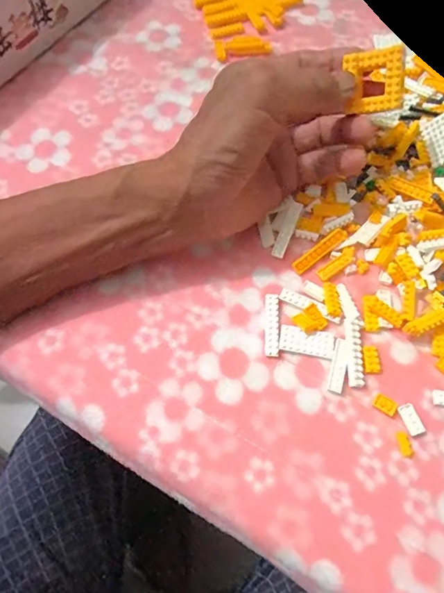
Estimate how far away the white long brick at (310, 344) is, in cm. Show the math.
Opposite edges: (279, 337), (334, 346)
True size: about 3.3 cm
Size in the image = sqrt((334 - 279)^2 + (346 - 337)^2) = 56 px
Focal length: about 410 px
Depth = focal length * true size / size in the image = 410 * 3.3 / 56 = 24.2 cm
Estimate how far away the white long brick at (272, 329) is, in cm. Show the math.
Opposite edges: (272, 294), (272, 357)
True size: about 3.9 cm
Size in the image = 357 - 294 = 63 px
Depth = focal length * true size / size in the image = 410 * 3.9 / 63 = 25.4 cm
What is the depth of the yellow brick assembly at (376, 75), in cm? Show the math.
Opposite edges: (373, 49), (373, 113)
True size: about 3.8 cm
Size in the image = 113 - 49 = 64 px
Depth = focal length * true size / size in the image = 410 * 3.8 / 64 = 24.3 cm
